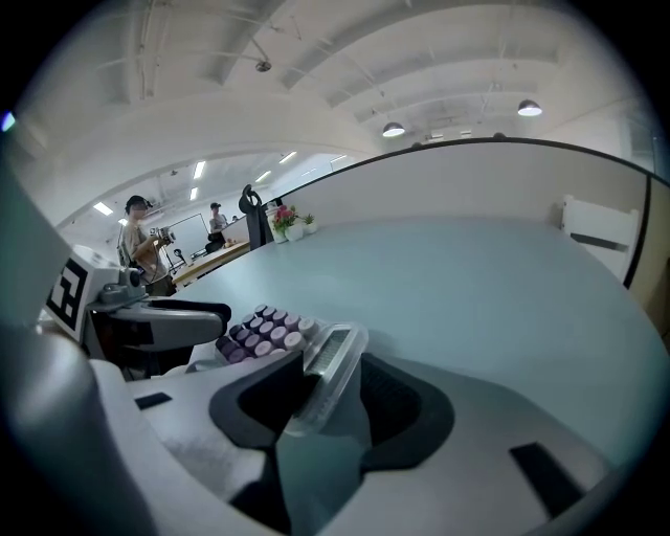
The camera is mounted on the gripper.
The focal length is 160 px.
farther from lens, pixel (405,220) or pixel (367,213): pixel (367,213)
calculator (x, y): not visible
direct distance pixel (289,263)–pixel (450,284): 0.389 m
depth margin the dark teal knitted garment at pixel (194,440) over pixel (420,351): not in this picture
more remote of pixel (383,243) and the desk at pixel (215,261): the desk at pixel (215,261)
